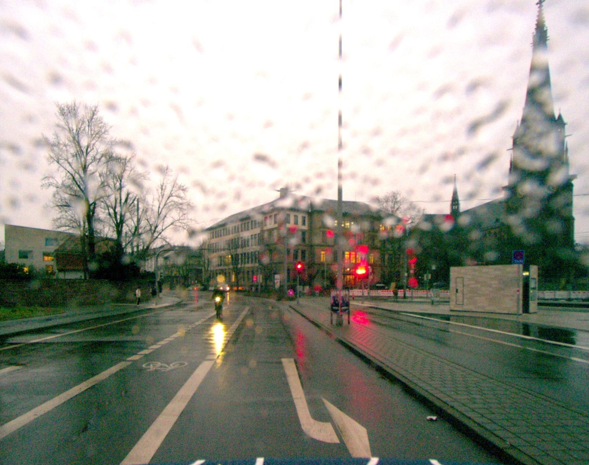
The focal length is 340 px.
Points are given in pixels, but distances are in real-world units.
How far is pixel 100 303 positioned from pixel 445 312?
91.8 ft

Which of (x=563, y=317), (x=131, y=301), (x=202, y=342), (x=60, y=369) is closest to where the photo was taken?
(x=60, y=369)

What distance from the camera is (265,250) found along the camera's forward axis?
70.2 meters

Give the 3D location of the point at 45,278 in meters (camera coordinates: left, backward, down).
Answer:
(20.34, -25.44, 3.61)

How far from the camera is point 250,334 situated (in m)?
11.3

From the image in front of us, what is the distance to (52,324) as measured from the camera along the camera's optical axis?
13.9 metres

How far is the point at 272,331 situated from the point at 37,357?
716 centimetres

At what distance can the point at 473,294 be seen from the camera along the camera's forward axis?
69.2ft

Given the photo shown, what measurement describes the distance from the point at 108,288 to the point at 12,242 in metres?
60.8

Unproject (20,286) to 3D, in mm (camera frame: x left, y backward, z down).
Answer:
(20363, -22889, 3852)

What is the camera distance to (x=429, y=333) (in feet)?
38.7

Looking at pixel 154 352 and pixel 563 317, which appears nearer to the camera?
pixel 154 352

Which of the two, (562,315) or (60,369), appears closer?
(60,369)

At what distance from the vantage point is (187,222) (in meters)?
37.4

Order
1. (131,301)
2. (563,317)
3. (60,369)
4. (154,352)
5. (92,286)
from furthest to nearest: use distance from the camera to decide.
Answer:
(131,301), (92,286), (563,317), (154,352), (60,369)

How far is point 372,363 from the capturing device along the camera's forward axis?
6584 mm

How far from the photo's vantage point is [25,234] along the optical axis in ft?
236

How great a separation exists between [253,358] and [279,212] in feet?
240

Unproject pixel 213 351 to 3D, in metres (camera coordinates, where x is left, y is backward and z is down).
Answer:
(2.17, -8.49, 3.15)

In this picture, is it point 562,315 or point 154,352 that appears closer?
point 154,352

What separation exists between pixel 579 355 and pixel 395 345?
455cm

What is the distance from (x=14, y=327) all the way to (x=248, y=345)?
11.0 meters

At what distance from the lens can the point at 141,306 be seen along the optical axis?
91.6ft
